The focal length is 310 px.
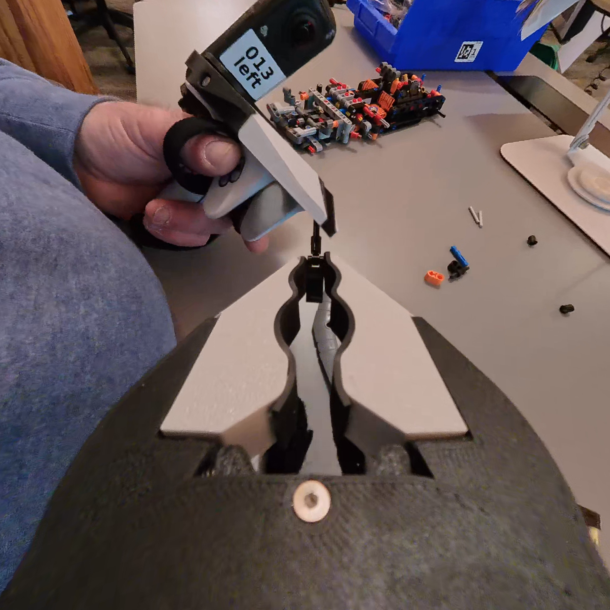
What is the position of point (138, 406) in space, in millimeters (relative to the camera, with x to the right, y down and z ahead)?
(-36, 22, 71)

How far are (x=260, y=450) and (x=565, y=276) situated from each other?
0.354 metres

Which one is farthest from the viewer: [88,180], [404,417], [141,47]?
[141,47]

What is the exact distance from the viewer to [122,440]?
0.065m

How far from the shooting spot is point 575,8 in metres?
0.559

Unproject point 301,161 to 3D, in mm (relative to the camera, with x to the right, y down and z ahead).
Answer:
(-1, -73, 152)

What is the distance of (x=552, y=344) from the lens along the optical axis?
0.843 ft

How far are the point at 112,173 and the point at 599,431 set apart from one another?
1.263 ft

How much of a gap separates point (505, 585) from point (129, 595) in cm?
4.9

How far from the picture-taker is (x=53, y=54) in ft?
1.620

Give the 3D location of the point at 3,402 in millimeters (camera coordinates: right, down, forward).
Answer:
(-98, 31, 107)

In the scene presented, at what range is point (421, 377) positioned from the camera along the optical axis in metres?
0.076

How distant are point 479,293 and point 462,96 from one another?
0.392 meters

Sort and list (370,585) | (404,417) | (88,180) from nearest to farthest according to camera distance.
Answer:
1. (370,585)
2. (404,417)
3. (88,180)

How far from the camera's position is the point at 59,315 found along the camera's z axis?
131 millimetres

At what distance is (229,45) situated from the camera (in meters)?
0.202

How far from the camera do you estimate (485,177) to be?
1.203ft

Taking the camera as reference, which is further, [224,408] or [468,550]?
[224,408]

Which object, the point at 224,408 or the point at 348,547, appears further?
the point at 224,408

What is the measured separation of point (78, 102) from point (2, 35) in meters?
0.484

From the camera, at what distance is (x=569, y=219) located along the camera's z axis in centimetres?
34.3

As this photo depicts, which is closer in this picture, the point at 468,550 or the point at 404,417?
the point at 468,550

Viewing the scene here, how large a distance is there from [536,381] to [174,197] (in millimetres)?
301
